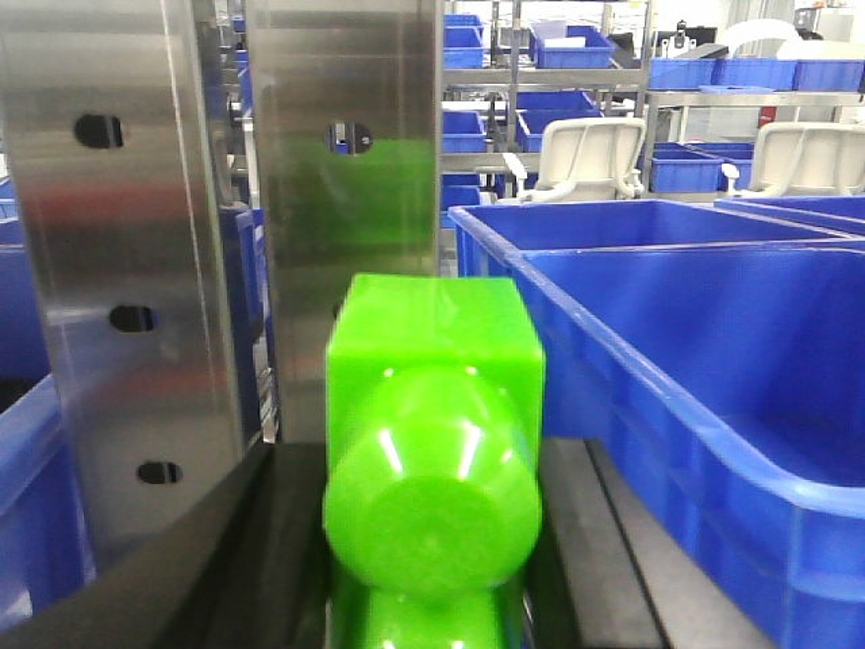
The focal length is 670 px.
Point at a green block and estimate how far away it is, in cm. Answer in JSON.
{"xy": [433, 392], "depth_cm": 9.2}
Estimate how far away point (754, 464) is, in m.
0.216
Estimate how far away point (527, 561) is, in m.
0.096
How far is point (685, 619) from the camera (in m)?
0.072
